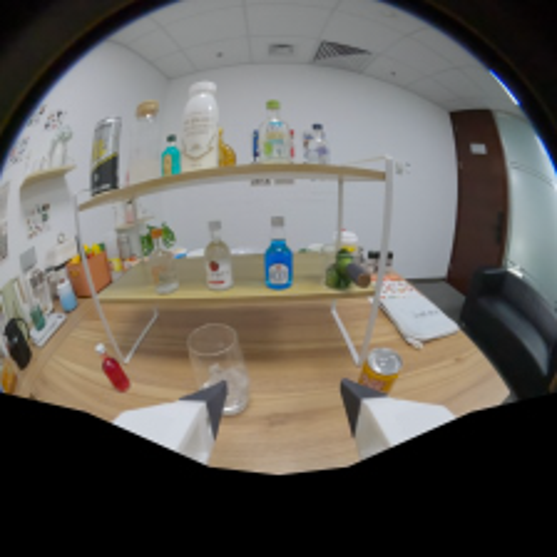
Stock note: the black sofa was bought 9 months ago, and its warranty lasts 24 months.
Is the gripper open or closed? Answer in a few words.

The gripper is open.

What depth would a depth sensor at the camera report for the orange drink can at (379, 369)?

24.0 centimeters

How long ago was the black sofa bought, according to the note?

The black sofa was bought 9 months ago.

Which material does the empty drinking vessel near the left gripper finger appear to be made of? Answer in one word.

Glass

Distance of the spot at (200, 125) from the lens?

20.9 centimeters

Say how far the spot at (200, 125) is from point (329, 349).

44.0 centimeters

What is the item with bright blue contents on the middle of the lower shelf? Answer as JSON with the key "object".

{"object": "bottle"}

